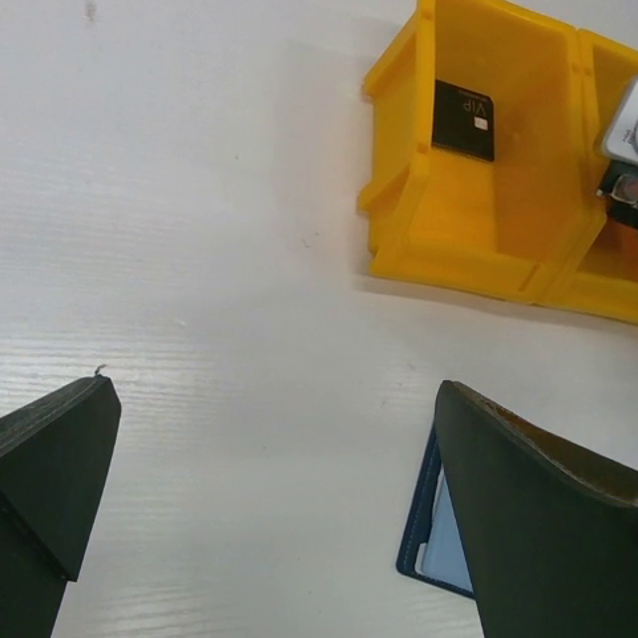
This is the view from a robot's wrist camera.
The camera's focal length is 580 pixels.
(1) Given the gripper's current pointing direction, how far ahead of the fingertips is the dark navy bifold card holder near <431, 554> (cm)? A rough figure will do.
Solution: 3 centimetres along the approach axis.
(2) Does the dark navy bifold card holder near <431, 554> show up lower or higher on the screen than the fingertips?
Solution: In the photo, the dark navy bifold card holder near <431, 554> appears lower than the fingertips.
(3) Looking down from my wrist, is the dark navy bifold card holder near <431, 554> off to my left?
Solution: No
